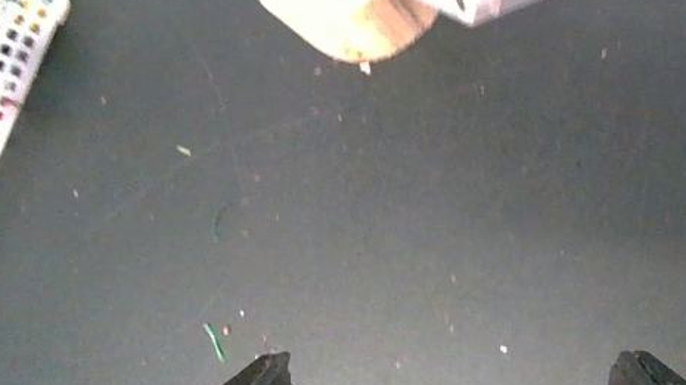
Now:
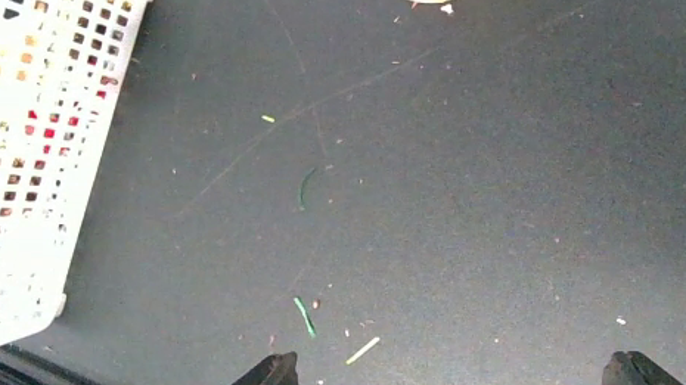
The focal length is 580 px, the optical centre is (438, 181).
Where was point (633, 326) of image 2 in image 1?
[513, 354]
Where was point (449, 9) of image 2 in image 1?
[367, 69]
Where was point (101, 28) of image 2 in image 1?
[5, 49]
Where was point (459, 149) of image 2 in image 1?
[371, 195]
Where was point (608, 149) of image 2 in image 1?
[499, 204]
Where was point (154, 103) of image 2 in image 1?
[56, 124]
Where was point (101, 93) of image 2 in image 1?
out of view
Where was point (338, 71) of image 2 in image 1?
[259, 113]
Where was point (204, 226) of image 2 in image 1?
[108, 252]
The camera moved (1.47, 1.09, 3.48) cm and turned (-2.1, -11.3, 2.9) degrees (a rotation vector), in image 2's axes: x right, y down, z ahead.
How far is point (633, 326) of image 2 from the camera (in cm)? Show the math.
Same point in image 1: (513, 354)
Lens distortion: small
Without the rotation = (513, 354) rotated by (2.1, 11.3, -2.9) degrees = (641, 332)
Parallax in x = 641 - 633 = 8 px, too small to triangulate
Depth by eye ~ 21.3 cm
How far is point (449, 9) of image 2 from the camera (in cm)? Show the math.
Same point in image 1: (367, 69)
Lens distortion: small
Without the rotation = (367, 69) rotated by (2.1, 11.3, -2.9) degrees = (476, 48)
Parallax in y = 48 - 9 = 39 px
Pixels from centre = 48 - 181 = -133 px
Depth = (focal length * move down - pixels from centre * move ahead) / parallax = (580 * 1.09 - (-133) * 3.48) / 39 = (632.2 - (-462.84)) / 39 = 1095.04 / 39 = 28.1 cm
